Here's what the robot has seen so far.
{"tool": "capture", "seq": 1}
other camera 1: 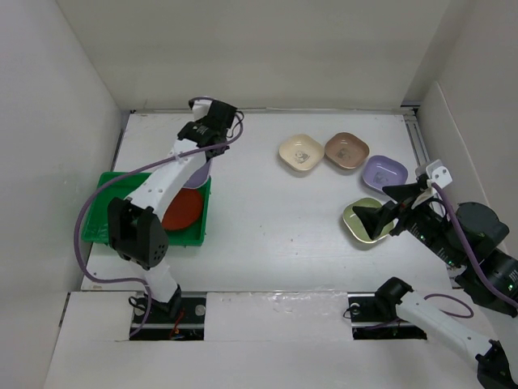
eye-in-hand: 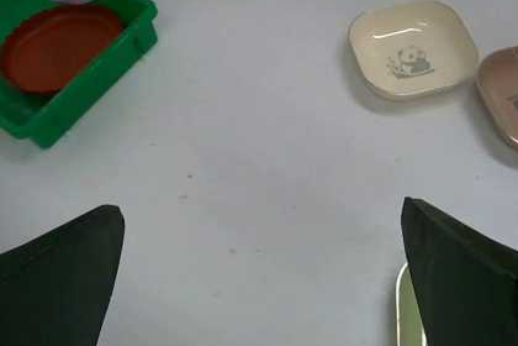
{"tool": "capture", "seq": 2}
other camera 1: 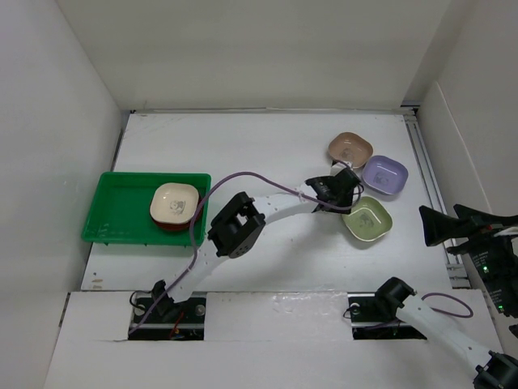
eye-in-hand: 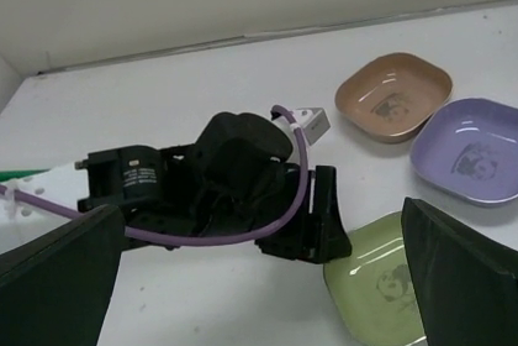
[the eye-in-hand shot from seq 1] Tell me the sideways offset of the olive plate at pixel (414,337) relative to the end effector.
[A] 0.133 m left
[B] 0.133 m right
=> B
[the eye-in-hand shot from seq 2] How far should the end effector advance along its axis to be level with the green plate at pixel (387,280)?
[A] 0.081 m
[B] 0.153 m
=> B
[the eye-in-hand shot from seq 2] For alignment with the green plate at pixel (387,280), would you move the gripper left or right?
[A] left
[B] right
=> B
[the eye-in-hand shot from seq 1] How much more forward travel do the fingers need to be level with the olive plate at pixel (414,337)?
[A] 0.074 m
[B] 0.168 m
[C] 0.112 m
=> A
